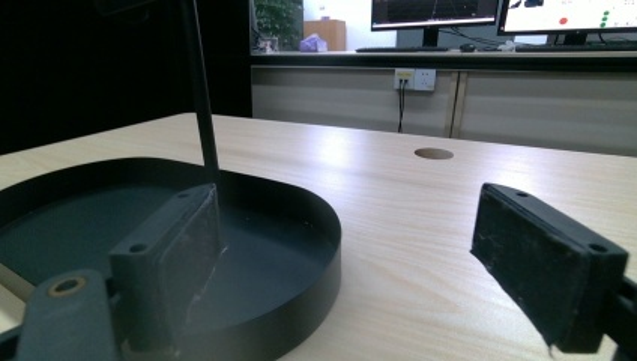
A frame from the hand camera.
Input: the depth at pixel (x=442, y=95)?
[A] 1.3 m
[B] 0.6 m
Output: A
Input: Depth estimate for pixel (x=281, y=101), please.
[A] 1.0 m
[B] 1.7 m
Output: B
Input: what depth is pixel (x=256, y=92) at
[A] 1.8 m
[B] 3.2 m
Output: A
